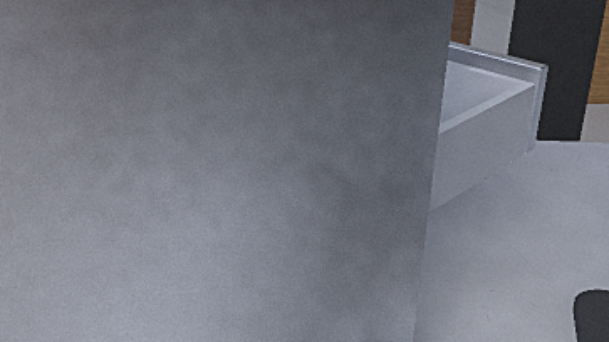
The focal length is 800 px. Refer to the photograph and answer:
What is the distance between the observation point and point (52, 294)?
1.008ft

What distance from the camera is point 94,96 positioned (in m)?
0.289

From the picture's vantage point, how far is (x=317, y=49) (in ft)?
1.272

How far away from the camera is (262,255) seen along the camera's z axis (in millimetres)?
410

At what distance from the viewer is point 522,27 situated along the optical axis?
2016mm

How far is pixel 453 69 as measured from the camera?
69.3 centimetres

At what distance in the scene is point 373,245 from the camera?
49.5 cm

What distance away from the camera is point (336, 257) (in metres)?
0.467
